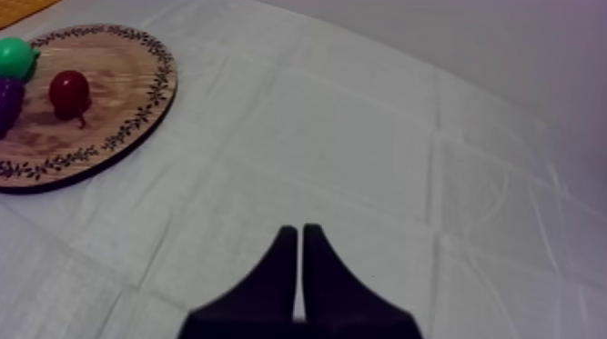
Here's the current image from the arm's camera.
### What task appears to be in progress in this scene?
Possibly handling toy produce

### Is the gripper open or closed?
Closed, or very nearly so

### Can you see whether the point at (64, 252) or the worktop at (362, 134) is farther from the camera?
Looks like the worktop at (362, 134).

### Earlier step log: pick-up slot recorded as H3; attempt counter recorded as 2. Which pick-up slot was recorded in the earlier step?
The recorded pick-up slot was H3.

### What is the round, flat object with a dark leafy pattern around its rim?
It appears to be a wooden board or serving plate.

